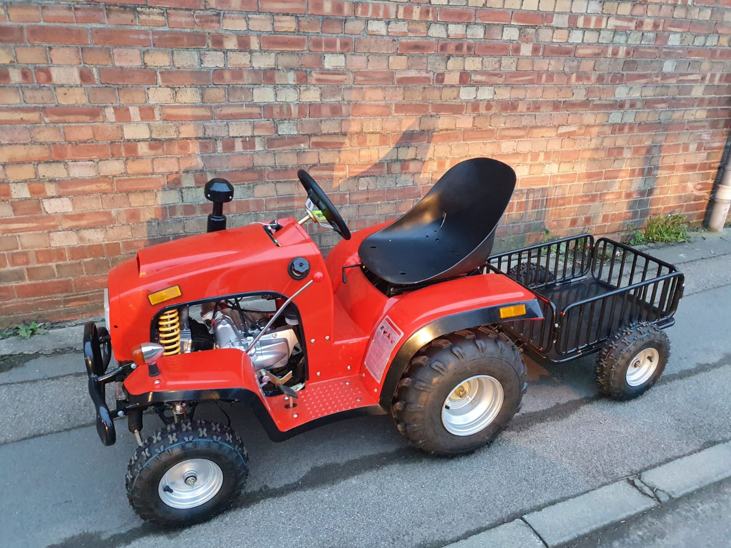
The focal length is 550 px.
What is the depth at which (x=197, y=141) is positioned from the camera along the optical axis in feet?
13.2

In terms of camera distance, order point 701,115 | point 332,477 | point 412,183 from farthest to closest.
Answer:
point 701,115
point 412,183
point 332,477

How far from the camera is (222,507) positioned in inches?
99.3

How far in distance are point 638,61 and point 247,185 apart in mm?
3945

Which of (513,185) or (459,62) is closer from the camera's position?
(513,185)

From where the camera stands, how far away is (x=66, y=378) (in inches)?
139

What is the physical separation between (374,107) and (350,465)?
9.22 ft

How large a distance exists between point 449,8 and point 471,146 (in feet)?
3.77

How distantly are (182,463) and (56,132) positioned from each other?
8.38 feet

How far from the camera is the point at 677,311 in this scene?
176 inches

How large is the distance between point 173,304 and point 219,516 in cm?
102

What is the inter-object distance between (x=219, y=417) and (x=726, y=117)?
6.13 meters

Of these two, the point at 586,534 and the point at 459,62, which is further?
the point at 459,62

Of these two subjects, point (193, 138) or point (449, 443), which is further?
point (193, 138)

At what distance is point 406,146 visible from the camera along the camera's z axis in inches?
183

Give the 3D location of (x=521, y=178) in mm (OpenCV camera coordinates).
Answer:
(1492, -915, 5230)

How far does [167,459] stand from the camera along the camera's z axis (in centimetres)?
230

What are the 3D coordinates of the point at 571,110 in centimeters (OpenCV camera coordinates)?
(194, -155, 515)

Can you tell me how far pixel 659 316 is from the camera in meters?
3.51

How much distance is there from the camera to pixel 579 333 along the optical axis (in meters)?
3.23

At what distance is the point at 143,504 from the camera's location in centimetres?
235

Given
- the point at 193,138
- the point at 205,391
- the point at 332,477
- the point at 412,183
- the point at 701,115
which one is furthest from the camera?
the point at 701,115

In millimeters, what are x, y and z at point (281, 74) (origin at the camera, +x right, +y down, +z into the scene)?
(-620, -1483, 4043)
